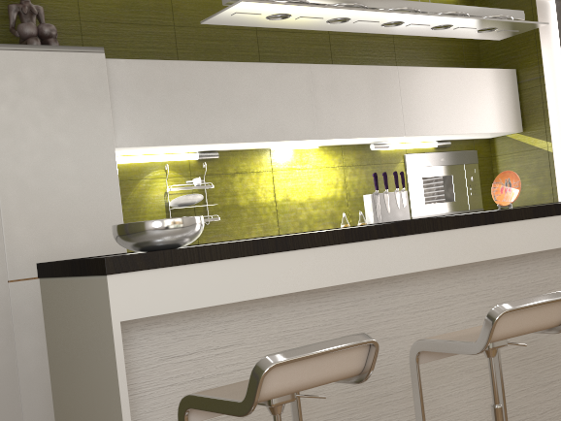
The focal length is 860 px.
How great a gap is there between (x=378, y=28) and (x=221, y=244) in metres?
1.46

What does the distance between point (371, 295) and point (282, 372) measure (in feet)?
4.09

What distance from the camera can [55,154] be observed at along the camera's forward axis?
155 inches

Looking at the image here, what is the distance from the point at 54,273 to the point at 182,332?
0.48 meters

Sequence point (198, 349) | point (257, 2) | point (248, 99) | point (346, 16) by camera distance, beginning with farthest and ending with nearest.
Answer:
point (248, 99) > point (346, 16) > point (257, 2) > point (198, 349)

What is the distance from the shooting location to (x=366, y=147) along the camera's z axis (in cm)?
544

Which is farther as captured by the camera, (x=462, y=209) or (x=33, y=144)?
(x=462, y=209)

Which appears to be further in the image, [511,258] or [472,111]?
[472,111]

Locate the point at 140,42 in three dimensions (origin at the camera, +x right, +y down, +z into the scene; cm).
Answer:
(-74, -90, 469)

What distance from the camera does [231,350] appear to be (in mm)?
3024

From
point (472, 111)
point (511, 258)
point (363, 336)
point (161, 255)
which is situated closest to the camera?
point (363, 336)

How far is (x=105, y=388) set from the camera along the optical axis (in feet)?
8.82

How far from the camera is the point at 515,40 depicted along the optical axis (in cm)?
575

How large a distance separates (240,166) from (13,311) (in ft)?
5.34

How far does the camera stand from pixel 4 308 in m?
3.76

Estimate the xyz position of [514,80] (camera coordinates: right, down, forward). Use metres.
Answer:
(1.59, -0.89, 5.74)

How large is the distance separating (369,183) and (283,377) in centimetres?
335

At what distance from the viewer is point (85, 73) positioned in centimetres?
403

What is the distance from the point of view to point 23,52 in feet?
12.8

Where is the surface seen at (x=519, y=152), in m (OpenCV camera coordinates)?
(1.65, -0.40, 5.81)

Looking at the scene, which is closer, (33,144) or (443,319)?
(443,319)

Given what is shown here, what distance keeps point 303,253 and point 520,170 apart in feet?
10.8

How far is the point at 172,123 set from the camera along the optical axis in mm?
4384
